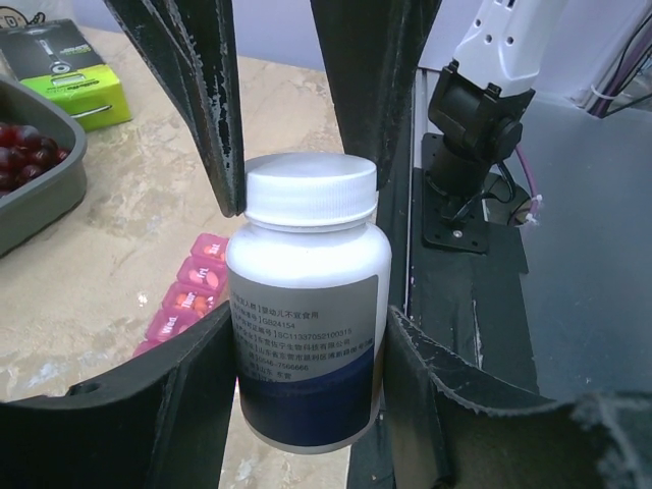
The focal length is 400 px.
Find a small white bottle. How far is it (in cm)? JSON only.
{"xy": [309, 260], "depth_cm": 9.8}
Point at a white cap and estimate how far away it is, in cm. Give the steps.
Location: (295, 188)
Edges: (247, 189), (375, 189)
Size in pixels = 375 − 247 = 128 px
Real size ≈ 3.3 cm
Depth = focal length × real size ÷ size in pixels = 400 × 3.3 ÷ 128 = 10.3 cm
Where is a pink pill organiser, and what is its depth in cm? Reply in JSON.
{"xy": [200, 284], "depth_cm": 33.9}
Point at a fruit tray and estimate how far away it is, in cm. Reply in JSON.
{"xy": [46, 196], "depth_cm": 35.3}
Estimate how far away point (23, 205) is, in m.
0.34
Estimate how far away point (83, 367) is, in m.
0.31
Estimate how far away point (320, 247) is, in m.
0.10
